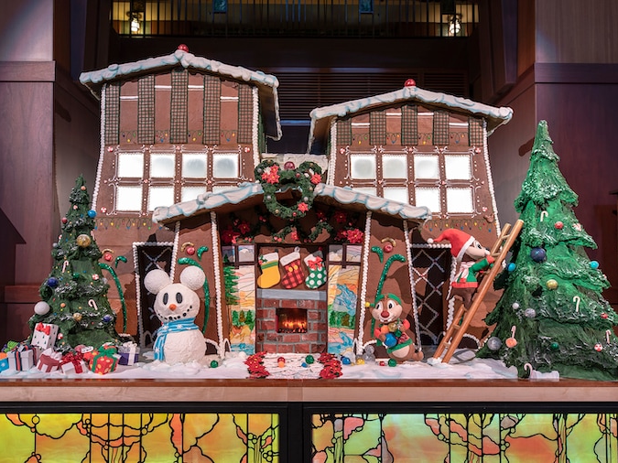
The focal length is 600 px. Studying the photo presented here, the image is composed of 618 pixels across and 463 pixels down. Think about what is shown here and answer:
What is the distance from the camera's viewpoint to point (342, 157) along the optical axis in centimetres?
673

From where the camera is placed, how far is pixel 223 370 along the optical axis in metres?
5.12

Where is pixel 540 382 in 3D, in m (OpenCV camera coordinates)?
(1.80, 1.18, 4.63)

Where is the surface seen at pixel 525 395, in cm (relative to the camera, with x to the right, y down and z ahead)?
(167, 127, 459)

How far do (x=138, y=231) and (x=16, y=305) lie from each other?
1683 millimetres

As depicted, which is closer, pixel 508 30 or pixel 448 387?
pixel 448 387

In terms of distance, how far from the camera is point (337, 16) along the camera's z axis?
31.6 ft

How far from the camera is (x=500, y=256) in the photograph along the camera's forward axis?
5309 mm

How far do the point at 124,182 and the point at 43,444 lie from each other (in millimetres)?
2938

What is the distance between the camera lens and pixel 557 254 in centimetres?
519

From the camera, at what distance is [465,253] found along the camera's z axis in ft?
19.0

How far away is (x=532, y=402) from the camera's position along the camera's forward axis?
4.61 metres

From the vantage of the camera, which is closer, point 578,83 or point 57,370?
point 57,370

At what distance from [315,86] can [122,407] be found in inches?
231

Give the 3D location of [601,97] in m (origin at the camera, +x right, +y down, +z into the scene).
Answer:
(3.44, -1.58, 7.02)

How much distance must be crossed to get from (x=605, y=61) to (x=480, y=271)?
3320 mm

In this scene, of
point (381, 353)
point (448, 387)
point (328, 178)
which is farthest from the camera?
point (328, 178)

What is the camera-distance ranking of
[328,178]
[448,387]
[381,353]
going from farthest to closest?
[328,178] → [381,353] → [448,387]

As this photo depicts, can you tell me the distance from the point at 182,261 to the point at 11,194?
2532mm

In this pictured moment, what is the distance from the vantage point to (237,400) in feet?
15.0

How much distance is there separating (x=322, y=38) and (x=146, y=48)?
263 centimetres

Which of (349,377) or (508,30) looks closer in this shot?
(349,377)

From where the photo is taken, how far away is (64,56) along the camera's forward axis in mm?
7325
